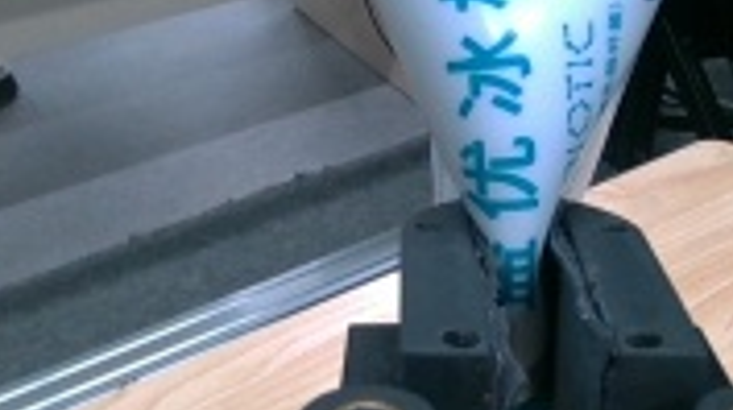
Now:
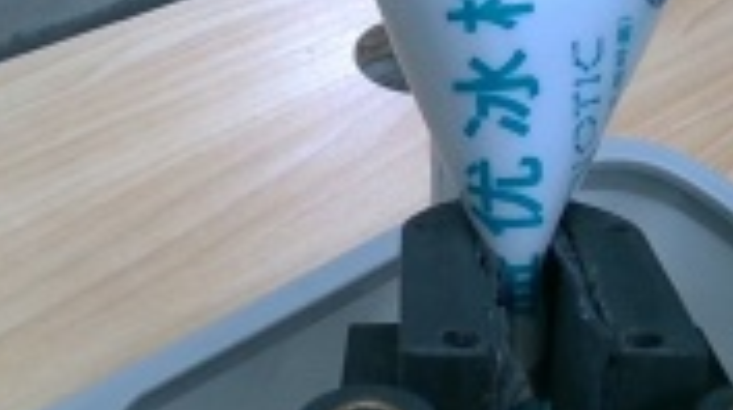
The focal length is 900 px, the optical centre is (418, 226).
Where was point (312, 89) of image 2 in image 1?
hidden
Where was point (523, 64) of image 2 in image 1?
moved
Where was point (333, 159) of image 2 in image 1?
out of view
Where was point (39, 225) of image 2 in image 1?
out of view
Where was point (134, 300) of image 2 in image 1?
out of view
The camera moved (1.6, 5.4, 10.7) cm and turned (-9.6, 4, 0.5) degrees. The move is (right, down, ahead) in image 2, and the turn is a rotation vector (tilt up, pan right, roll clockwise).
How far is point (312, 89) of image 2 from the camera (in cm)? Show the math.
In image 1: hidden, so can't triangulate
Estimated depth ≈ 34.5 cm
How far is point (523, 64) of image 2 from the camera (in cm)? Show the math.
In image 1: it moved, so can't triangulate
Estimated depth ≈ 8.9 cm
